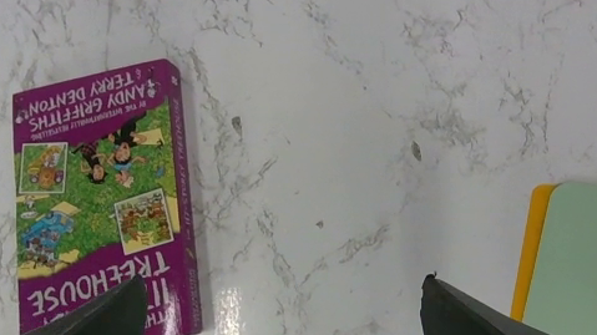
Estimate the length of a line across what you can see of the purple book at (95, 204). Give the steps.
Actual size ≈ 13.3 cm
Endpoints: (16, 212), (190, 196)
Size in pixels = √((190 - 16)² + (212 - 196)²) = 175 px
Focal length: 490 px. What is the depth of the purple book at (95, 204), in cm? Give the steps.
Distance from the camera = focal length · actual size / size in pixels = 490 · 13.3 / 175 = 37.2 cm
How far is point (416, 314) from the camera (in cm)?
31.5
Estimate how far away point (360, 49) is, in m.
0.341
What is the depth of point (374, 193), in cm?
32.9
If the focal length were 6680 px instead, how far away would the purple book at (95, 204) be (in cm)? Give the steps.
Distance from the camera = focal length · actual size / size in pixels = 6680 · 13.3 / 175 = 507.7 cm
